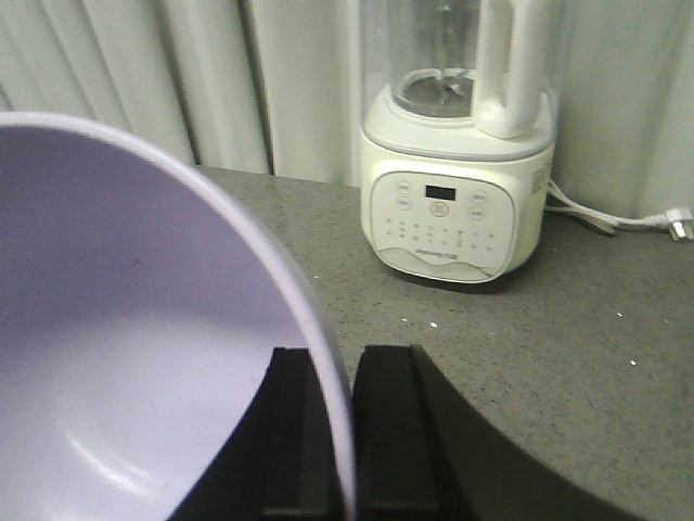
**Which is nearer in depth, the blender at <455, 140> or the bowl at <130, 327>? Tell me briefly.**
The bowl, I think.

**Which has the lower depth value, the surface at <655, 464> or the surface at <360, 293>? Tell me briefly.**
Looks like the surface at <655, 464>.

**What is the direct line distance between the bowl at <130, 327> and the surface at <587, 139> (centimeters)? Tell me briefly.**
My estimate is 61.5 centimetres.

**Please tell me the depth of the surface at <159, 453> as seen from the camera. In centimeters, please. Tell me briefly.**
It's roughly 16.2 centimetres from the lens.

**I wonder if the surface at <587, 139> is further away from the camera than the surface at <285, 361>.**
Yes.

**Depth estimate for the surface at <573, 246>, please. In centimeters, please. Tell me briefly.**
65.3 centimetres or so.

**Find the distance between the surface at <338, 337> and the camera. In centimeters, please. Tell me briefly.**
56.3 centimetres.

